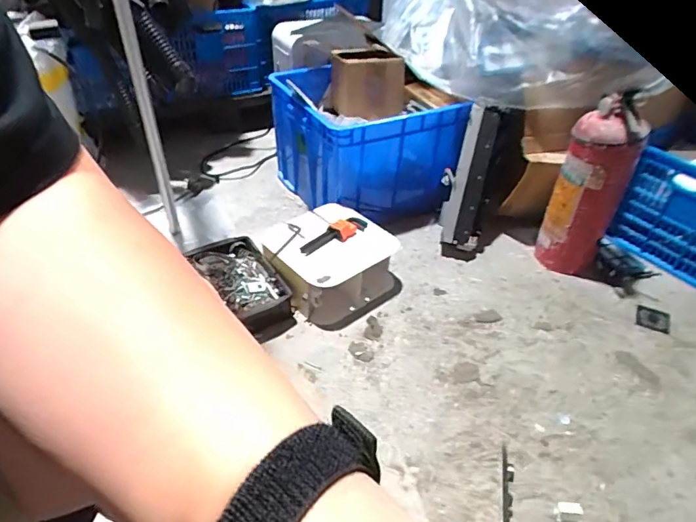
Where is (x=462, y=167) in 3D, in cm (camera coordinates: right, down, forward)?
(28.7, -23.4, 117.6)

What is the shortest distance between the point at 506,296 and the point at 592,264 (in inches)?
10.18

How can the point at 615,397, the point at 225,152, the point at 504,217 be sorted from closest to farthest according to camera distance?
the point at 615,397 → the point at 504,217 → the point at 225,152

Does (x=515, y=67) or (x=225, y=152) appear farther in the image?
(x=225, y=152)

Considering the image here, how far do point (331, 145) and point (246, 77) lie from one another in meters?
0.738

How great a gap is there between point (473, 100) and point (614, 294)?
0.555 metres

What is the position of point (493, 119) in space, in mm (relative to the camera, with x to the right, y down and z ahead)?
(336, -328, 1084)

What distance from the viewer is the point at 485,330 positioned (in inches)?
39.17

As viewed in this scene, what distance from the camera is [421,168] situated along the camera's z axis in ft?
4.224

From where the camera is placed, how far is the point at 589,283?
43.73 inches

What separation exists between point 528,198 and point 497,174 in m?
0.115

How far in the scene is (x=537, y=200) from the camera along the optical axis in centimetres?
121.8

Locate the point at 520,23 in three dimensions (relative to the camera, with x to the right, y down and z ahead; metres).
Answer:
(0.390, -0.539, 1.062)

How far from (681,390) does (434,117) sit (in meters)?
0.773

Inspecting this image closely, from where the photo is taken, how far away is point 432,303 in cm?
104.9

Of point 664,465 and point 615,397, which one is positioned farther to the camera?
point 615,397

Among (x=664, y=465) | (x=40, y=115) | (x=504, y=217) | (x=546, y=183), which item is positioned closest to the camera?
(x=40, y=115)

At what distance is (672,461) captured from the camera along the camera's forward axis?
76.4 centimetres

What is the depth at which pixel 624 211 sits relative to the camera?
3.857 feet

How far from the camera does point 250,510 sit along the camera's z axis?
0.450 ft

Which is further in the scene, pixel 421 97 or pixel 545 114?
pixel 421 97

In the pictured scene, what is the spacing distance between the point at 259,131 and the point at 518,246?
1024mm

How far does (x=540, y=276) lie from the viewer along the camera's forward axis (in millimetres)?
1131
